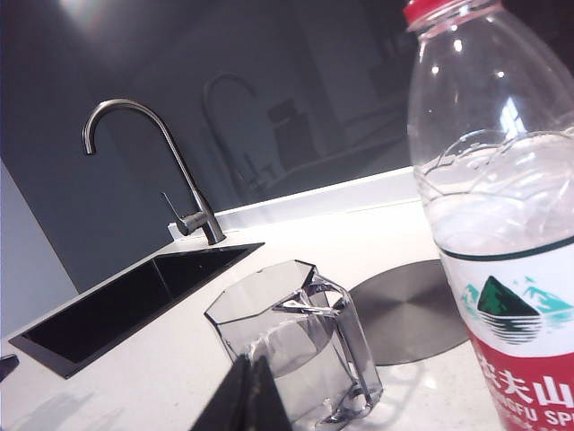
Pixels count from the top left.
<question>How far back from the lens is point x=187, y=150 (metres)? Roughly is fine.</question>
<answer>Estimated at 1.06 m.</answer>
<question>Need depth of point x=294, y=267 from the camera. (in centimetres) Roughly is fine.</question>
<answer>Looks like 29 cm.</answer>
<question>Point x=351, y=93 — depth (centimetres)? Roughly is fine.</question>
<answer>69 cm or so.</answer>
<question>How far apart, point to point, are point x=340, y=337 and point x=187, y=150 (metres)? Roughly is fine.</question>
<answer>Around 0.91 m.</answer>
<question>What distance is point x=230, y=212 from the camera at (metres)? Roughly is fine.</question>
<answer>It's about 1.05 m away.</answer>
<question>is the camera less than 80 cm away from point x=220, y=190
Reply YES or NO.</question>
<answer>NO</answer>
